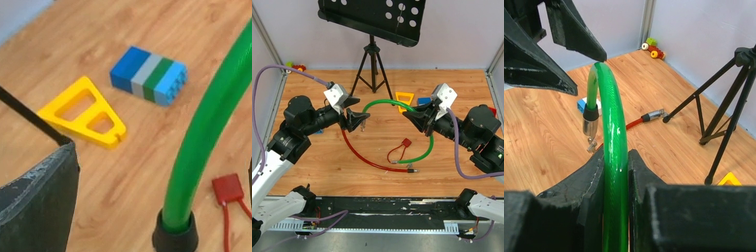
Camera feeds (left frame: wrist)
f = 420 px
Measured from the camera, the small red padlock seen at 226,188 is 507 millimeters away.
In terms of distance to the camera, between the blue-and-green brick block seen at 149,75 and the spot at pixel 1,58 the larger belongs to the spot at pixel 1,58.
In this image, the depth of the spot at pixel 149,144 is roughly 583 millimeters.
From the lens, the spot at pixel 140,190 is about 544 millimeters away.
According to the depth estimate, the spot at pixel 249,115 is 588 millimeters from the camera.
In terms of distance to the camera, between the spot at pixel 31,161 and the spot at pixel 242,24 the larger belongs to the spot at pixel 242,24.
